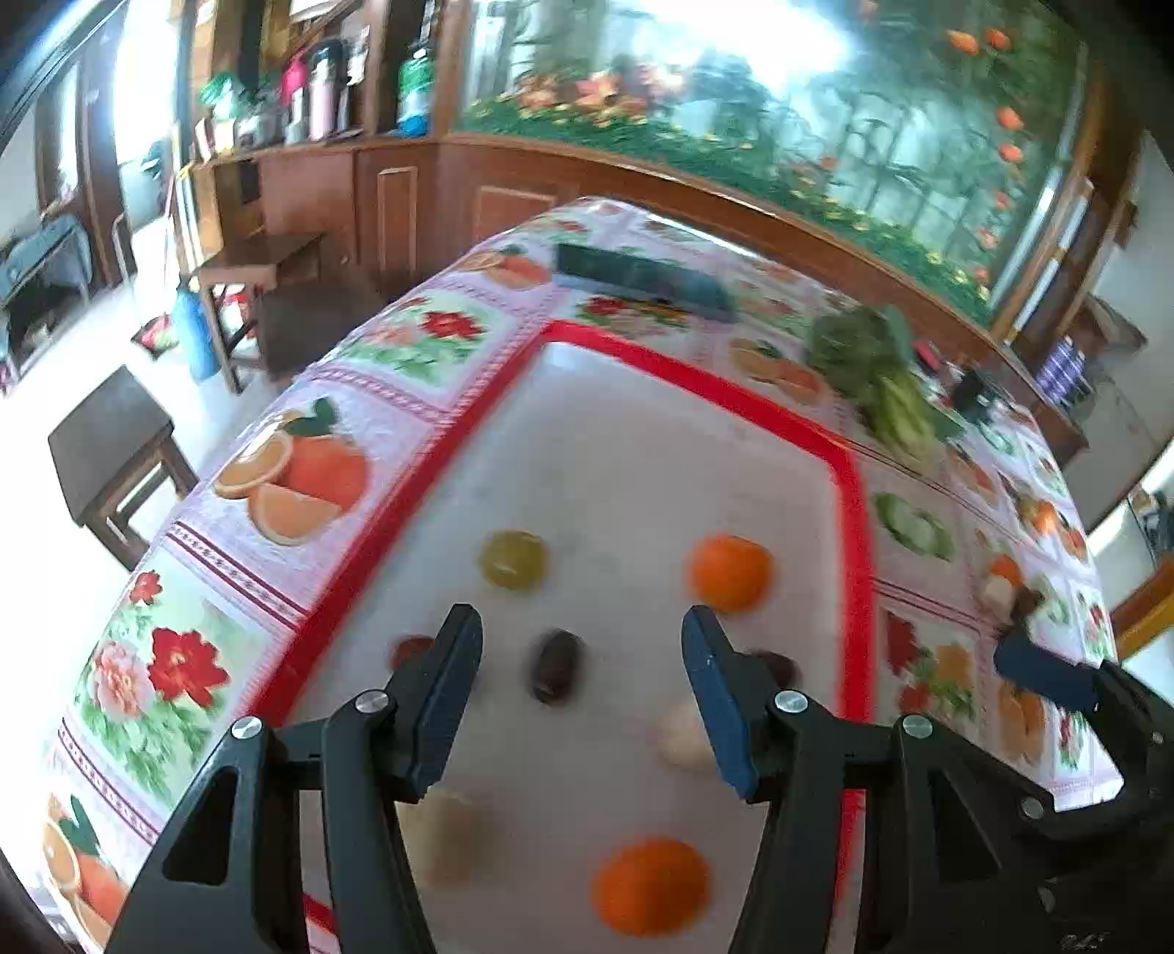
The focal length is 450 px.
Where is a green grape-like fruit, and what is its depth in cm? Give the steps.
Position in the image: (512, 560)
Edge pixels: (480, 551), (546, 568)
Size in the image = sqrt((546 - 480)**2 + (568 - 551)**2) = 68 px
Physical size ~ 2.6 cm
Distance = focal length * physical size / size in the image = 450 * 2.6 / 68 = 17.2 cm
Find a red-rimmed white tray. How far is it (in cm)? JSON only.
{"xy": [846, 472], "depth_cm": 23.6}
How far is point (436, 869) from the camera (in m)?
0.105
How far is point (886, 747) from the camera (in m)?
0.062
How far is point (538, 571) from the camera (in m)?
0.174
